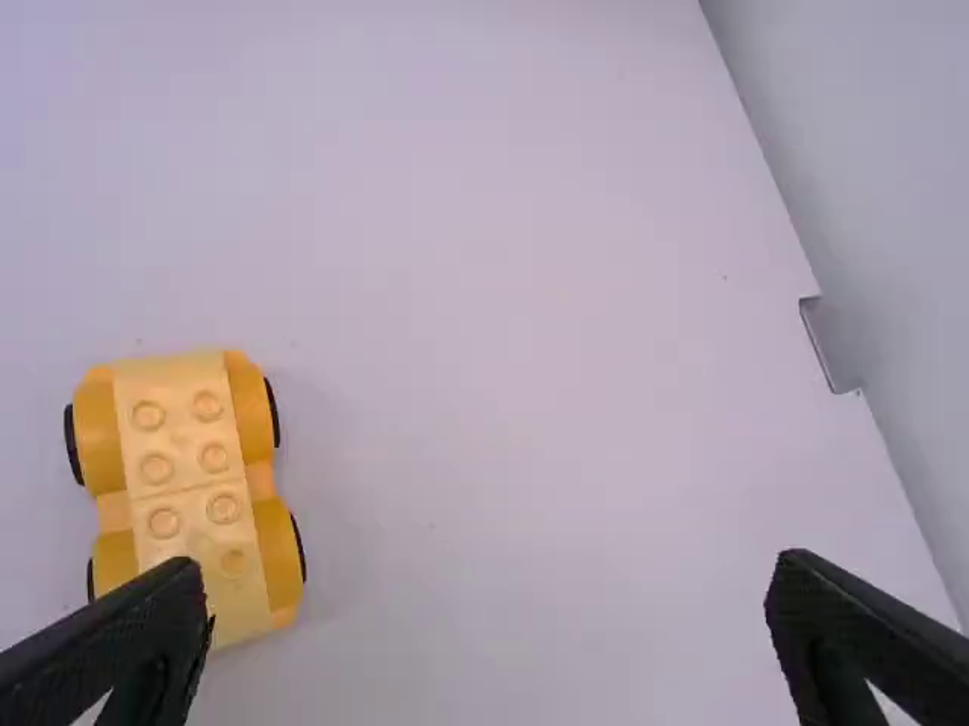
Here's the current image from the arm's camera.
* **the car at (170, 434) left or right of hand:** left
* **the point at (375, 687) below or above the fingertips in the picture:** below
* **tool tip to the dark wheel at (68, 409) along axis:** 8.5 centimeters
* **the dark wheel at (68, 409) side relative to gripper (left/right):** left
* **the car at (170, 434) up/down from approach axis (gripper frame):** 2.0 centimeters down
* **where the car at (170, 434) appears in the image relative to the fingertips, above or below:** above
